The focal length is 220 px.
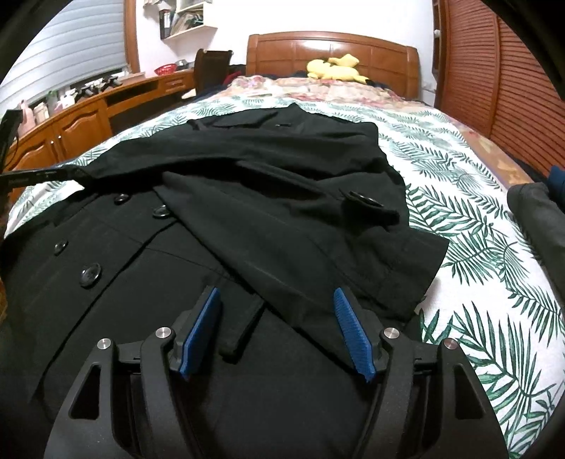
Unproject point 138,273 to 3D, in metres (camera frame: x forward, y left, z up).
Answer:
(0.123, 0.091, -0.025)

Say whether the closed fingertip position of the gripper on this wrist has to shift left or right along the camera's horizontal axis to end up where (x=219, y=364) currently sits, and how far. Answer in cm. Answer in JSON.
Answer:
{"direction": "left", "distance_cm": 2.7}

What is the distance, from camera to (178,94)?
1416 millimetres

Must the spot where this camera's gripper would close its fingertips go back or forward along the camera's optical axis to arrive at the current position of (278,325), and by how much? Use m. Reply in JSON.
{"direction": "back", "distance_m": 0.029}

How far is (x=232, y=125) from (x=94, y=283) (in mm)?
392

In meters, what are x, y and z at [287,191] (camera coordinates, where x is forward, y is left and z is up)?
(0.181, -0.010, 0.036)

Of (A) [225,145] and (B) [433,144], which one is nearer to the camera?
(A) [225,145]

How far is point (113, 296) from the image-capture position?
0.108 metres

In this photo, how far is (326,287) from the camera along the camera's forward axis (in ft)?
0.356

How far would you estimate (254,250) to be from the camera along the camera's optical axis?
129 millimetres

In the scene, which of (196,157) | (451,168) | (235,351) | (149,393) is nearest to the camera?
(149,393)

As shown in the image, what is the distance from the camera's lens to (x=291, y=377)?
7.9cm

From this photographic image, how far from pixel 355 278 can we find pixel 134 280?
13.6cm

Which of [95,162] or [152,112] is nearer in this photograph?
[95,162]

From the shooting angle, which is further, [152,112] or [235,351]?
[152,112]

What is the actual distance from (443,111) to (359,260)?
158.4 cm

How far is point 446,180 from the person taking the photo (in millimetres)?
252

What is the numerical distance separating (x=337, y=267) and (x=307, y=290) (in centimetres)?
2.5

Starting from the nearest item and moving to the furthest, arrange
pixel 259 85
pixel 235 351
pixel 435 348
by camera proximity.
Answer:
pixel 435 348 → pixel 235 351 → pixel 259 85

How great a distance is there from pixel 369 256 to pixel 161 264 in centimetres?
13.1

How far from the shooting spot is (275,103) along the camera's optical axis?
678mm

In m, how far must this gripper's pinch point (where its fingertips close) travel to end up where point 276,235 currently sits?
0.037

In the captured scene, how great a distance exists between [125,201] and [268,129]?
0.294 m

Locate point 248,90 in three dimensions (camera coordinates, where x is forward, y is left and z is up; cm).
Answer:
(117.5, 17.5, 93.3)

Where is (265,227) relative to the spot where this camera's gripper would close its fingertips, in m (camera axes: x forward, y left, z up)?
(0.009, 0.008, 0.041)

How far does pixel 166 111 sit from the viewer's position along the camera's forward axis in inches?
49.07

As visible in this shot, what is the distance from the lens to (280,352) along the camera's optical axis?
0.292 feet
